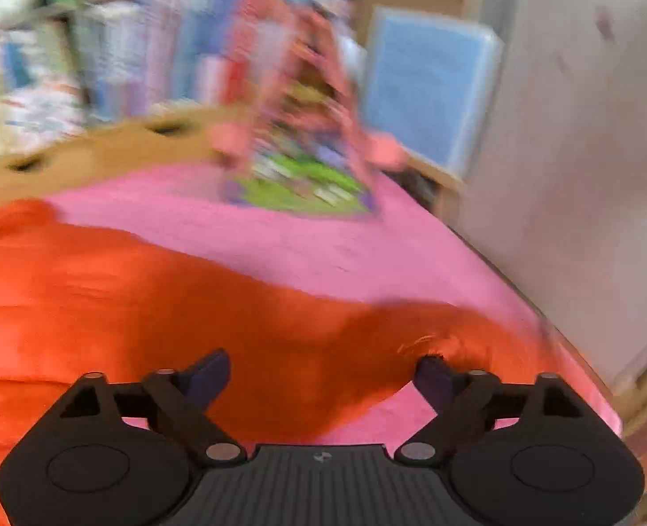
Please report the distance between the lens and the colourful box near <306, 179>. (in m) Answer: 0.375
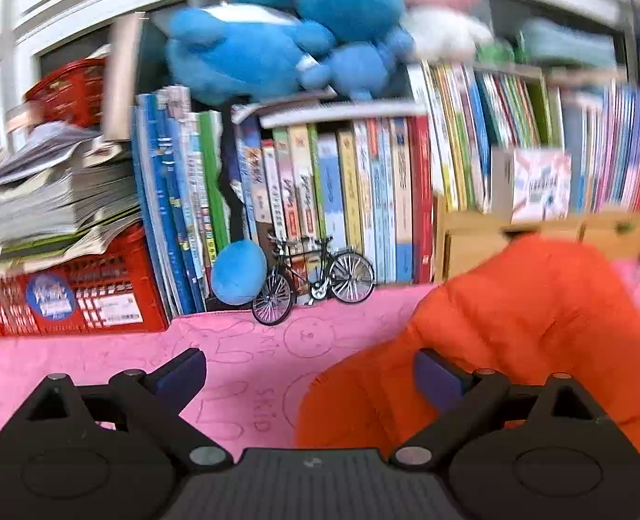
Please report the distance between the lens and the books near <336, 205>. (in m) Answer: 0.460
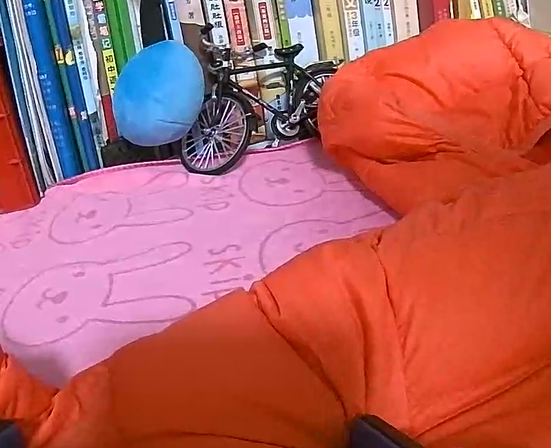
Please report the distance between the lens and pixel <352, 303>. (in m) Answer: 0.162
